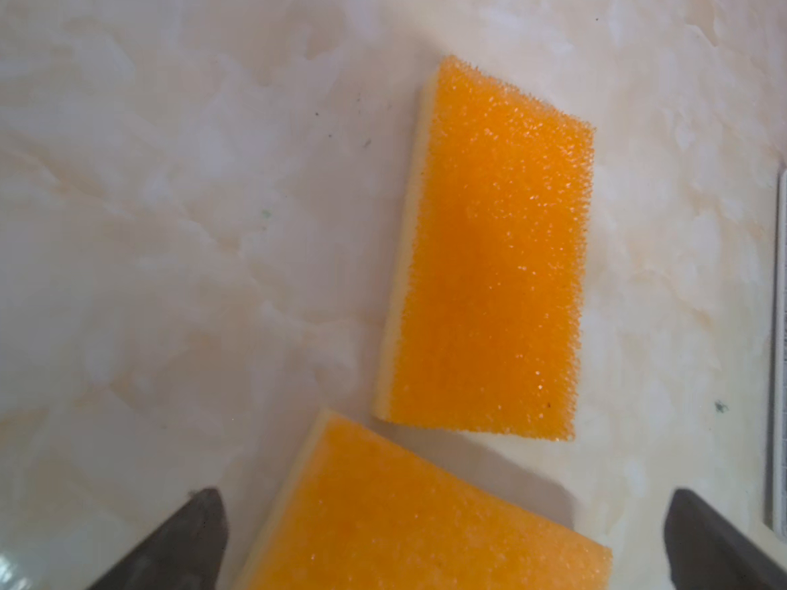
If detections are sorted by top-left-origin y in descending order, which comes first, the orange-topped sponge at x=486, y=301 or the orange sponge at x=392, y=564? The orange sponge
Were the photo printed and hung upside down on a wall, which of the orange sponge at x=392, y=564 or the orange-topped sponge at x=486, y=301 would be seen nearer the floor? The orange-topped sponge
